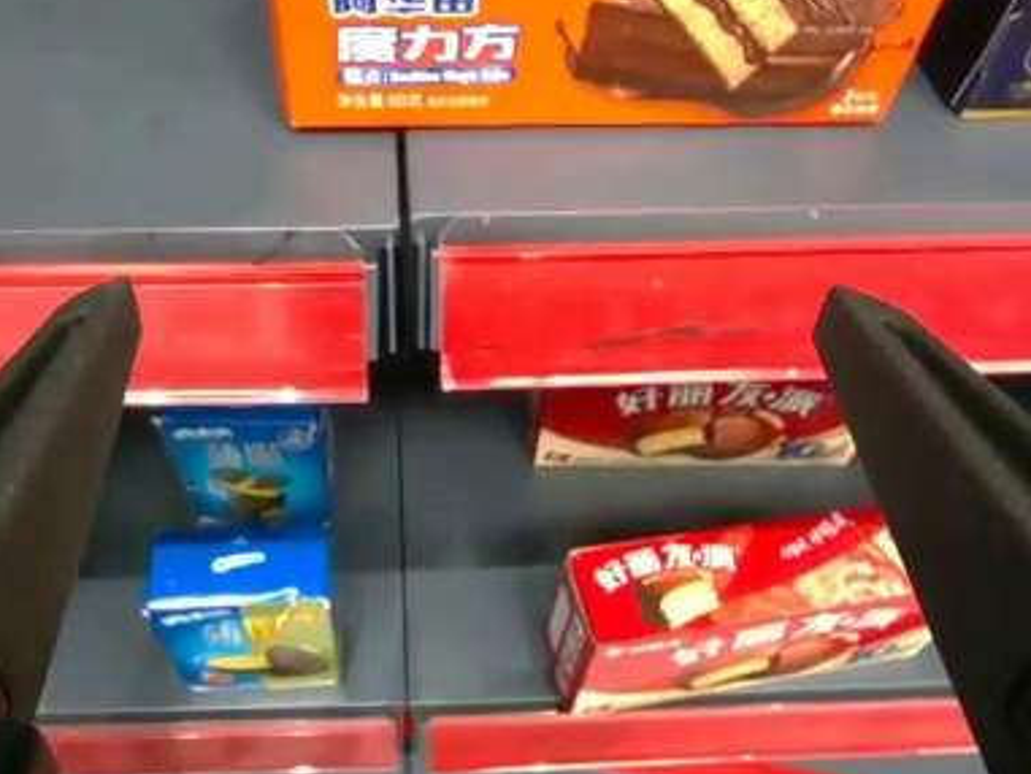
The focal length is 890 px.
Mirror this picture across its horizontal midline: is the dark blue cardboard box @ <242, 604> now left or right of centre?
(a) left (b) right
(a) left
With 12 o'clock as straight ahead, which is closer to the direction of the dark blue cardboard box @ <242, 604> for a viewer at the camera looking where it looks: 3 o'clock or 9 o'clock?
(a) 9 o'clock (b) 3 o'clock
(a) 9 o'clock
